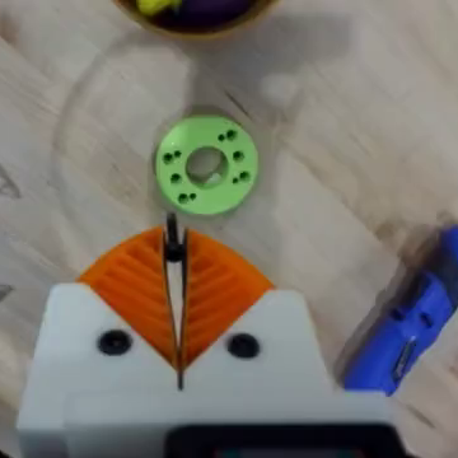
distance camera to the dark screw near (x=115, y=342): 14 cm.
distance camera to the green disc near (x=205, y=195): 41 cm.
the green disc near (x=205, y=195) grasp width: 9 cm.
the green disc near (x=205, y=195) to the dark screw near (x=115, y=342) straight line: 28 cm.
